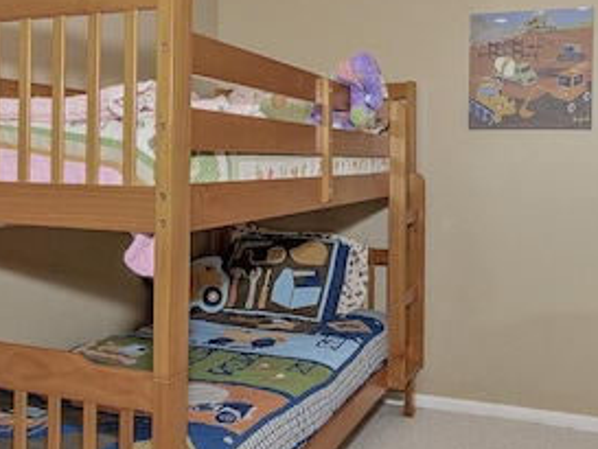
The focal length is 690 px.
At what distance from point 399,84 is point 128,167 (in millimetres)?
1920

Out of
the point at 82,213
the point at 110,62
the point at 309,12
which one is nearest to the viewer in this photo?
the point at 82,213

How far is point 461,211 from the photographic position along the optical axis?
320 cm

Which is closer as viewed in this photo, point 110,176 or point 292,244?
point 110,176

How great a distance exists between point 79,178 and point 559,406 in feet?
8.16

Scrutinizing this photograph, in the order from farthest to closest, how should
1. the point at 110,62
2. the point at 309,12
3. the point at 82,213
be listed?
the point at 309,12 → the point at 110,62 → the point at 82,213

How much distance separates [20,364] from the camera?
1.53 metres

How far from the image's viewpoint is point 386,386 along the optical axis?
2.93 m

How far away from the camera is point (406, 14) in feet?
10.5

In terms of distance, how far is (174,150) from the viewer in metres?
1.31

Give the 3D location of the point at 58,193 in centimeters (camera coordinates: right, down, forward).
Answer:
(-49, -7, 142)

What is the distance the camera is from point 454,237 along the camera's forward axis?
323 centimetres

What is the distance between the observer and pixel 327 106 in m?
2.07

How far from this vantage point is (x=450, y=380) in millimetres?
3293

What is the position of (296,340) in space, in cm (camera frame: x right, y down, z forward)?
(0, 44, 270)

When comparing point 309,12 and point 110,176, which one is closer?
point 110,176

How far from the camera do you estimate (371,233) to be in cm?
339

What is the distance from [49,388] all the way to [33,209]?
1.23 ft

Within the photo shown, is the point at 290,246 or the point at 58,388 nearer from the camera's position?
the point at 58,388

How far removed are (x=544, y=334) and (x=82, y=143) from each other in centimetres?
235

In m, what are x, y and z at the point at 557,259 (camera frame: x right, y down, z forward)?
(1.15, 0.15, 3.05)

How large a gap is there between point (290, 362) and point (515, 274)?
4.07ft

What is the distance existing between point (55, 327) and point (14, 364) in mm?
1174
